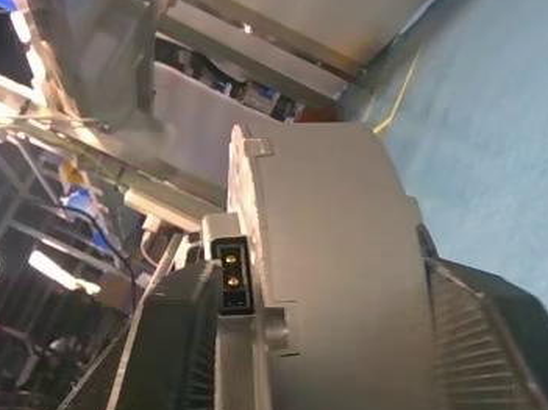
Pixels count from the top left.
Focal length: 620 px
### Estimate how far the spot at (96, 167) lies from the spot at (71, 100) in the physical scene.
Around 0.120 metres

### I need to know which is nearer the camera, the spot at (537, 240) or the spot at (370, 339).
The spot at (370, 339)

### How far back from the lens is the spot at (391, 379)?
Around 0.089 metres

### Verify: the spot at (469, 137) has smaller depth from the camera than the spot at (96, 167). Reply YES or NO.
YES

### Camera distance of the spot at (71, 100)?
Around 0.778 metres

